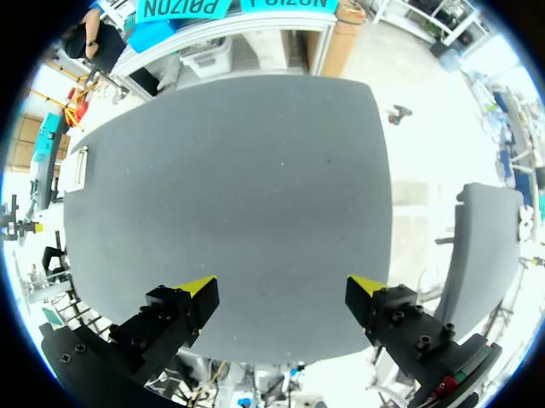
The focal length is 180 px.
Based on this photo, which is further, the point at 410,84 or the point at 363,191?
the point at 410,84

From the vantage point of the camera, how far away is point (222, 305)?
327 mm

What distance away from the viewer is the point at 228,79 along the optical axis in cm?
32.8

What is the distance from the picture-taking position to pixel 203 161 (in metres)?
0.327

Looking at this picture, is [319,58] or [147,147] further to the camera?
[319,58]

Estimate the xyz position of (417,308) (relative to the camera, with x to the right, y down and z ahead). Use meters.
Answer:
(0.062, 0.045, 0.056)

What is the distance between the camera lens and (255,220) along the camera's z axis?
0.327 meters

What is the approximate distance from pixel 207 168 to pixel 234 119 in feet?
0.380

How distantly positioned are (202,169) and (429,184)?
1716 millimetres

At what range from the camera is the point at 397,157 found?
1196 millimetres

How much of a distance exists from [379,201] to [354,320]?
10.36 inches

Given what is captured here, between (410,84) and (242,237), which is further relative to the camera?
(410,84)

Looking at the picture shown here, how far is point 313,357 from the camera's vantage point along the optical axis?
1.064ft

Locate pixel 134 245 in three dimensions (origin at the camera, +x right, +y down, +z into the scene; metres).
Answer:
(-0.359, 0.083, 0.328)

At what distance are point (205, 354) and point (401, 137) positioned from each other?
1793mm

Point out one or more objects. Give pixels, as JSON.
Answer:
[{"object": "bag", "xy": [78, 167]}]

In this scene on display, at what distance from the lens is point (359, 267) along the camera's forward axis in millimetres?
326

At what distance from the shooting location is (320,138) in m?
0.327
